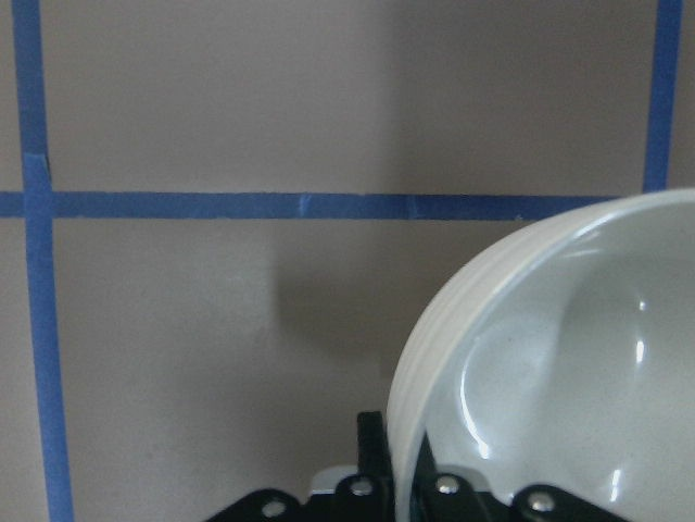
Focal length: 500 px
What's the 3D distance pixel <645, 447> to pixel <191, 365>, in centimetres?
18.2 centimeters
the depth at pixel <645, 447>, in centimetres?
19.6 centimeters
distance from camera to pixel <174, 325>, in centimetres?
19.9 centimeters
